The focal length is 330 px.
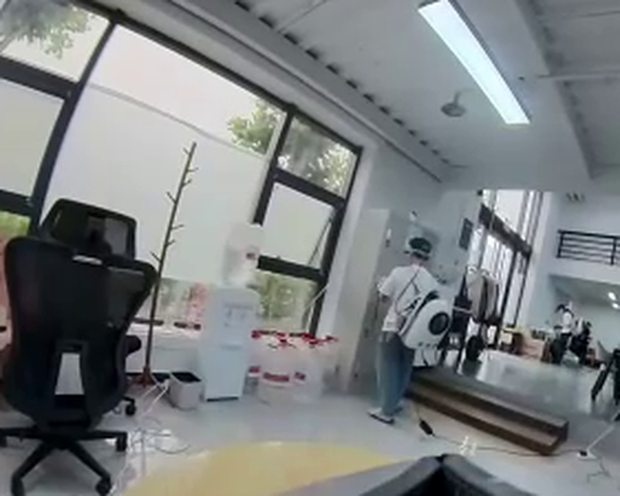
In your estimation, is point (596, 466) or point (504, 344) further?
point (504, 344)

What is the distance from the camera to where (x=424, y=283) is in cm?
247.0

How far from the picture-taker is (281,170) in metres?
3.37

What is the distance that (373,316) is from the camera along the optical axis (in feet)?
10.32

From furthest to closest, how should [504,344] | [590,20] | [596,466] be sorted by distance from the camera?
[504,344] > [596,466] > [590,20]

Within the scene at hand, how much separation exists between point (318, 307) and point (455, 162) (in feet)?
8.23

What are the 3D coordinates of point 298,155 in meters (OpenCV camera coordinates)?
(-0.133, -0.935, 3.476)

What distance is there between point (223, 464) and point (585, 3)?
2503 mm

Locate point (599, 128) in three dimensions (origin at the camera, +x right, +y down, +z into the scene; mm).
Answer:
(2382, -1168, 2117)

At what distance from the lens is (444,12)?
1.49 m

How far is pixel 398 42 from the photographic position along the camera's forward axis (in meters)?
2.37

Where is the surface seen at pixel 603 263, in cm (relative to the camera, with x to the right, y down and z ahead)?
(430.5, 11.0, 368.0)

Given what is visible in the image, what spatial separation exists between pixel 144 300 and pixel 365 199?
2.67 m

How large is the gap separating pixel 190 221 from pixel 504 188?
3309 millimetres

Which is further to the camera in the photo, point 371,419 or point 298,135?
point 298,135

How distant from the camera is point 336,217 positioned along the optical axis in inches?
146.65

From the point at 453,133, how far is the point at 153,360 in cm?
350.6

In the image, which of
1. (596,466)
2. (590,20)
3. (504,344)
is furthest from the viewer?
(504,344)

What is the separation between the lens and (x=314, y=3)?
2274 mm

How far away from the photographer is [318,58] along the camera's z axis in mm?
2943

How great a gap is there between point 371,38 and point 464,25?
41.77 inches

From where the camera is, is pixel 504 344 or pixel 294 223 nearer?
pixel 294 223

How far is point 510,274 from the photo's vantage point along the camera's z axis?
4565 millimetres
